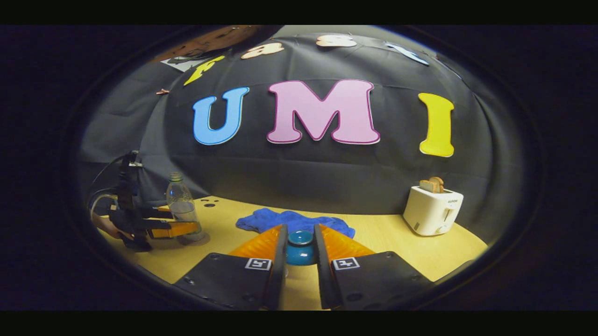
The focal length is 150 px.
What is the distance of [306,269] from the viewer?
9.12 inches

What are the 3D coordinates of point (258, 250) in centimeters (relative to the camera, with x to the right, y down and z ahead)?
(-3.0, 6.3, 8.9)

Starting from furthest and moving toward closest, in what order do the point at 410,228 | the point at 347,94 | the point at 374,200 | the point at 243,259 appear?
the point at 374,200 > the point at 347,94 > the point at 410,228 > the point at 243,259

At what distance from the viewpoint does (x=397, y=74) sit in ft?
1.220

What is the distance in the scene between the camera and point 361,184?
1.637 ft

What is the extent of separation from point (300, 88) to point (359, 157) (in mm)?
358

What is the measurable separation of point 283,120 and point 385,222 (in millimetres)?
559

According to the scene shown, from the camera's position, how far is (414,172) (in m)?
0.426

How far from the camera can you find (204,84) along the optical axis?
570 mm

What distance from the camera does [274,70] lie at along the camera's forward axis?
50.1 centimetres

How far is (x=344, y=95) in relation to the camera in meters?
0.442

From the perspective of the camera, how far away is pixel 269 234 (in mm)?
117

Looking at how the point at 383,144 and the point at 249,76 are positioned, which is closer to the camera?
the point at 383,144

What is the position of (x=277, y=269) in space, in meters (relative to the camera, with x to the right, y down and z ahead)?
(-0.013, 0.063, 0.067)

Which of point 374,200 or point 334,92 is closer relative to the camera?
point 334,92

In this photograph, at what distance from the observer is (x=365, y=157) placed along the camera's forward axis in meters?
0.468

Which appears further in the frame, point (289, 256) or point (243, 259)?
point (289, 256)

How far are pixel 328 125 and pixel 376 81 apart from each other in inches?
11.52

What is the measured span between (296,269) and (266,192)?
1.386 feet

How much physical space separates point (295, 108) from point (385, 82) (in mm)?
374

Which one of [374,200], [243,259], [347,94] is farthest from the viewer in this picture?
[374,200]

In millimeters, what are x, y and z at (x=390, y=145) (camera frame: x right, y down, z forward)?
(307, -102, 432)

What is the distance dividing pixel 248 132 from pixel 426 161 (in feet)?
2.290
